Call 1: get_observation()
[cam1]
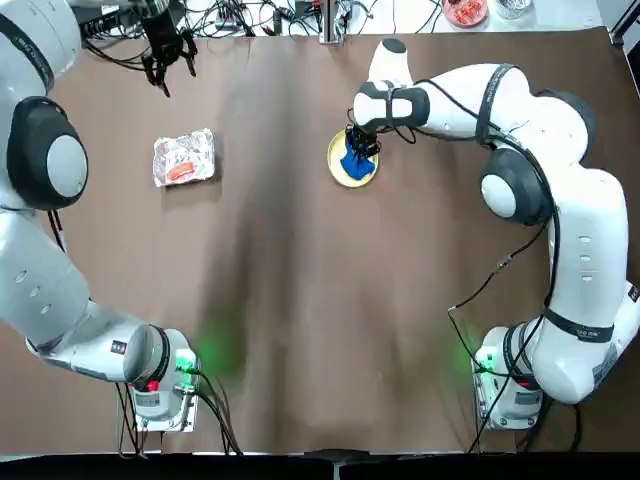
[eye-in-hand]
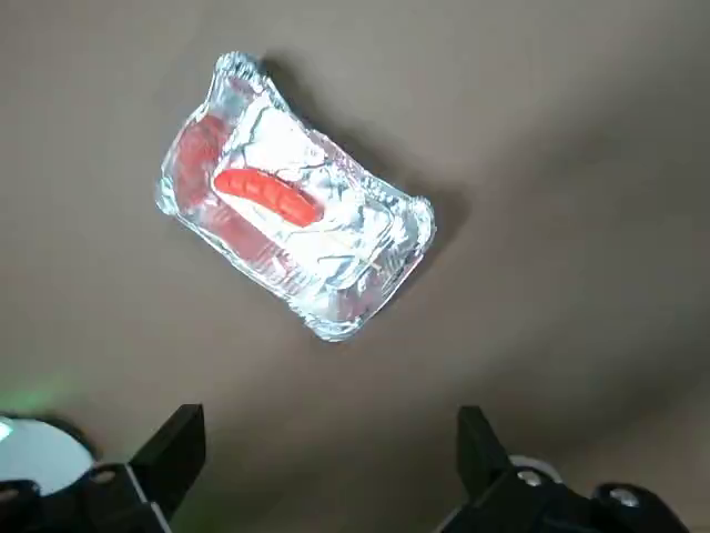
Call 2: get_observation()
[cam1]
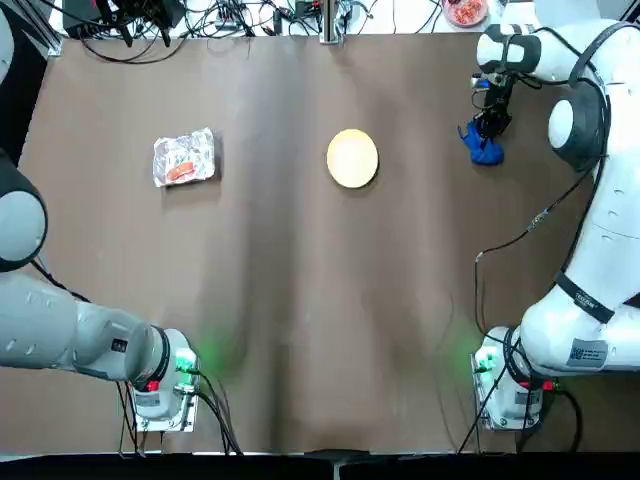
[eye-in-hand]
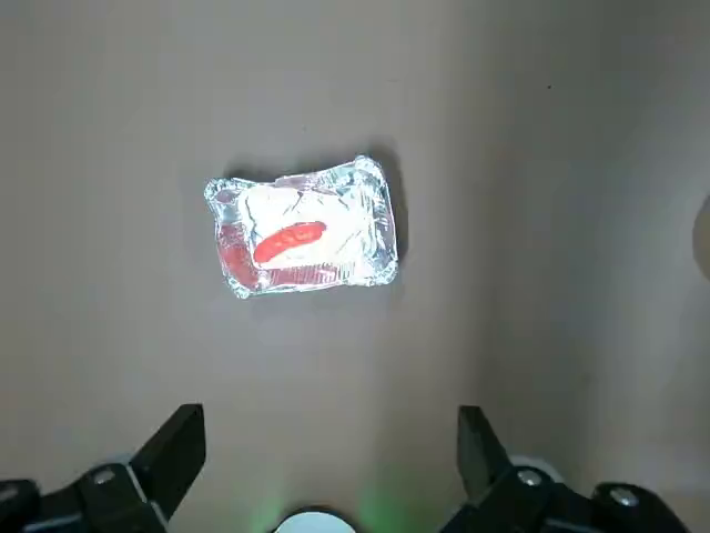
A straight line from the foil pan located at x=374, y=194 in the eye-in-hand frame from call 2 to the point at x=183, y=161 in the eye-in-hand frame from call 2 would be 25.6 centimeters long.
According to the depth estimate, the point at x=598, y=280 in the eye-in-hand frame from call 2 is 56.7 centimeters from the camera.
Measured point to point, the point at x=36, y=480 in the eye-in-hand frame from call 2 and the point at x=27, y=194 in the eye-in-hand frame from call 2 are 47.6 centimeters apart.
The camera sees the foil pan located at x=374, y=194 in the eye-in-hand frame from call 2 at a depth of 53.4 centimeters.
